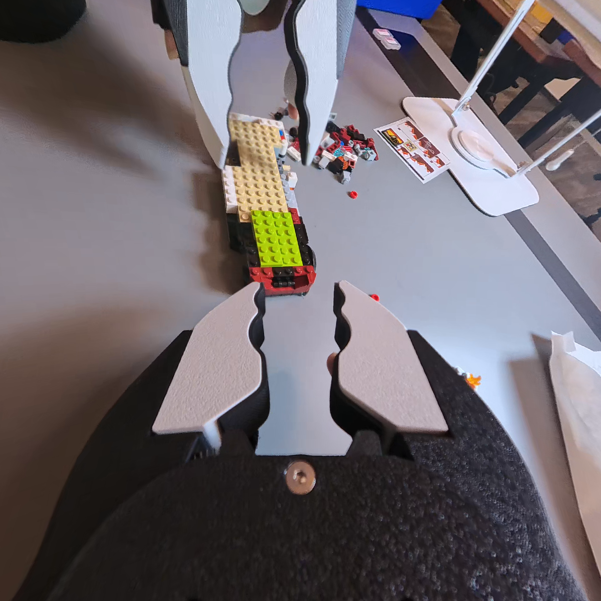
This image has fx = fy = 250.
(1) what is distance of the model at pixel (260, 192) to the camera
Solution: The camera is 20.5cm from the model at pixel (260, 192).
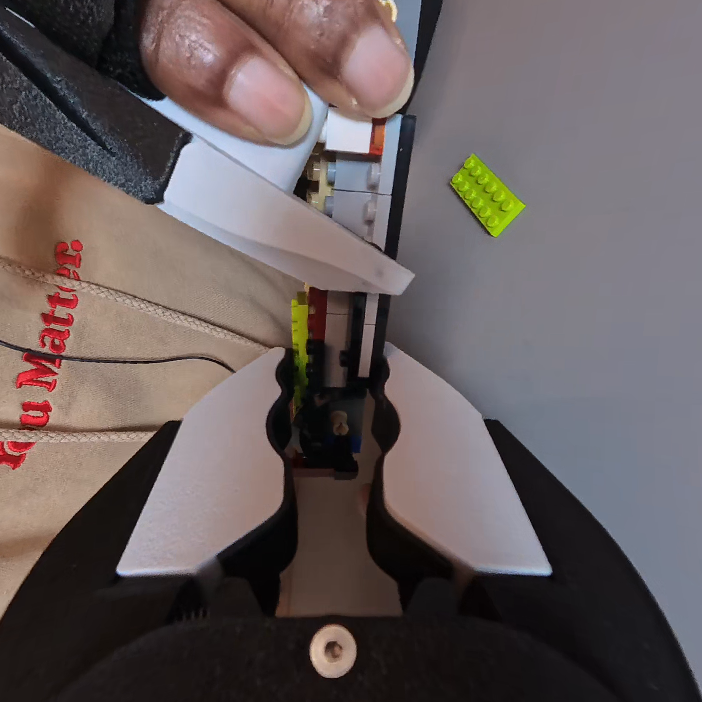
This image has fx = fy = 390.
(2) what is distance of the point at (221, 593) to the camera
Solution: The camera is 5.5cm from the point at (221, 593).
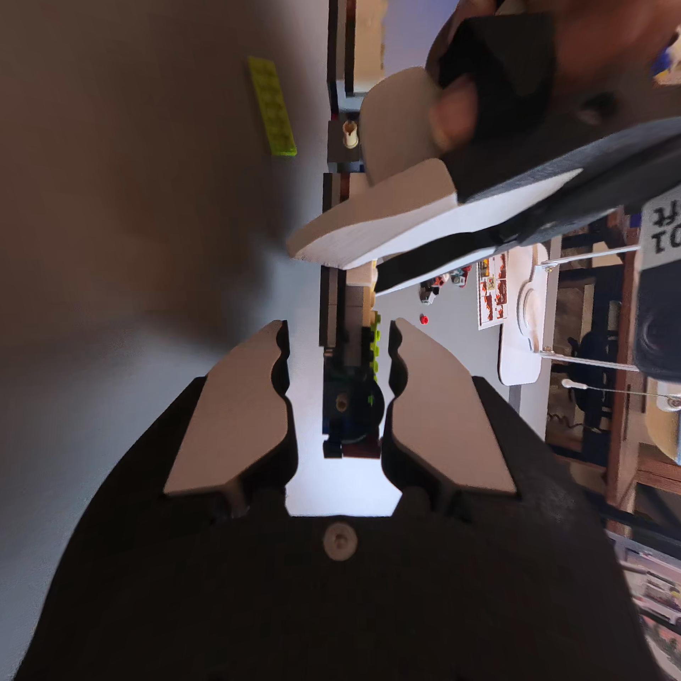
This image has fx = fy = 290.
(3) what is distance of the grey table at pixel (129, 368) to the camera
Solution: The camera is 13.1cm from the grey table at pixel (129, 368).
